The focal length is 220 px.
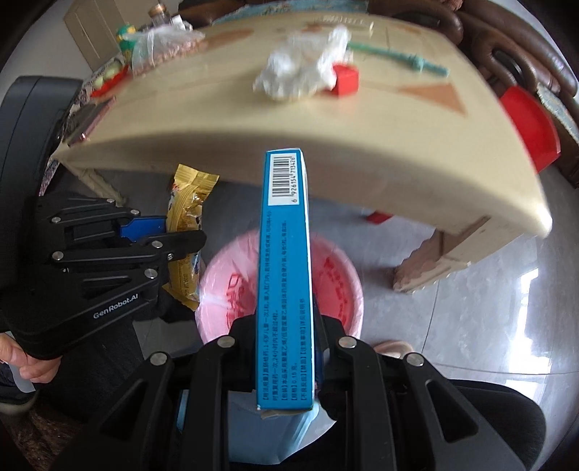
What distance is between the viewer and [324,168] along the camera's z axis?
0.651 ft

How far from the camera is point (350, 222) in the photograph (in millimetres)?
645

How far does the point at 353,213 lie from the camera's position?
0.655 m

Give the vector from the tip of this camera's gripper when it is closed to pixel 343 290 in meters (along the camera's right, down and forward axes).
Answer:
(0.093, 0.039, 0.227)

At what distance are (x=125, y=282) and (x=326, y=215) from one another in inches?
24.50

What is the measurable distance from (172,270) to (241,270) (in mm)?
254

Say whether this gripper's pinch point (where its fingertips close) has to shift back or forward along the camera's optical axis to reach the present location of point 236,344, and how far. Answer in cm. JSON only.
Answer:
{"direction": "back", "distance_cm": 5.5}

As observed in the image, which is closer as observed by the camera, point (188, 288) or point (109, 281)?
point (109, 281)

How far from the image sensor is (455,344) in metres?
0.459

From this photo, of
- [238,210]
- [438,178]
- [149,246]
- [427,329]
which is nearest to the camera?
[149,246]

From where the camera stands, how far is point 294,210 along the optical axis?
87mm

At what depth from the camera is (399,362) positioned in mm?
66

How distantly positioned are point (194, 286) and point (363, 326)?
48.9 centimetres

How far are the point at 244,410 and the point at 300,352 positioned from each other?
1.235ft

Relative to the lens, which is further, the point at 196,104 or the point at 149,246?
the point at 196,104

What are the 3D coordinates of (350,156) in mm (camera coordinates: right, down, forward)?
(54, -75, 173)

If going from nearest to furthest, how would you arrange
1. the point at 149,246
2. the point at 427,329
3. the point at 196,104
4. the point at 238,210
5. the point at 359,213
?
1. the point at 149,246
2. the point at 196,104
3. the point at 427,329
4. the point at 359,213
5. the point at 238,210

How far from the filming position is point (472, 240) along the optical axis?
0.217m

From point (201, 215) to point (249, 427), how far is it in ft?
1.165

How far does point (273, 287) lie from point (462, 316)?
2.285ft

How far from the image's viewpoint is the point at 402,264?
50.0 cm

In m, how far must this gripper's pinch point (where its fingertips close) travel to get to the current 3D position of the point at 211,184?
0.098

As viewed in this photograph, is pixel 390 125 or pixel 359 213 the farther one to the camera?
pixel 359 213

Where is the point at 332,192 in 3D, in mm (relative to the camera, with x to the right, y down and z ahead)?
(51, -59, 241)

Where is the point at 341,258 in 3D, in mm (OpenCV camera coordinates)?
(82, 21, 327)

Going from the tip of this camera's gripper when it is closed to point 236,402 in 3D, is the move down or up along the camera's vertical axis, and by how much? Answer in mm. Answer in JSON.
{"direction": "down", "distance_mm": 253}

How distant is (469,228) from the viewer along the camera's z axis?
208 mm
